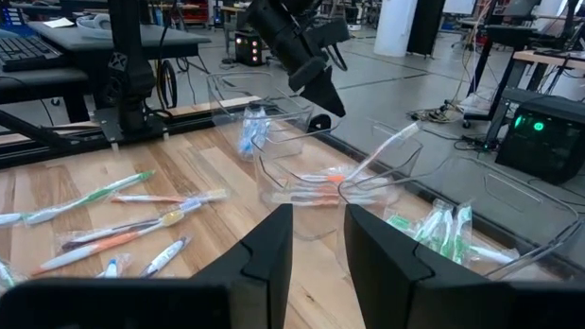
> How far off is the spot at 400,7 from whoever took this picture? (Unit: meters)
Roughly 5.783 meters
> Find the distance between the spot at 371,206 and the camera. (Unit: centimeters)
Roughly 52.2 centimeters
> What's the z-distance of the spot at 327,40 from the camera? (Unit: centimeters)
Roughly 45.5 centimeters
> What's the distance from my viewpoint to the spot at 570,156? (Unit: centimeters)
Roughly 229.2 centimeters
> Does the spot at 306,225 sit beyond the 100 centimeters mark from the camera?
No
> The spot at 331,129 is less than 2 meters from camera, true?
Yes
